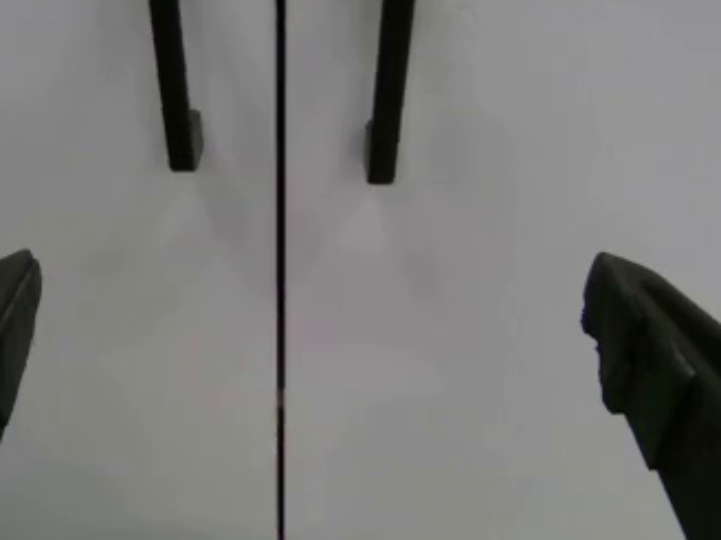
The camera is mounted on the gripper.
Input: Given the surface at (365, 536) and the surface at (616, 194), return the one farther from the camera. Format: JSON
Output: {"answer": "surface at (365, 536)"}
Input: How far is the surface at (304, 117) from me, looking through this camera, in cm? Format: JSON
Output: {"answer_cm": 28.8}
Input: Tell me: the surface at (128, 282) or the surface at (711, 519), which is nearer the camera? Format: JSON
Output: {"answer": "surface at (711, 519)"}
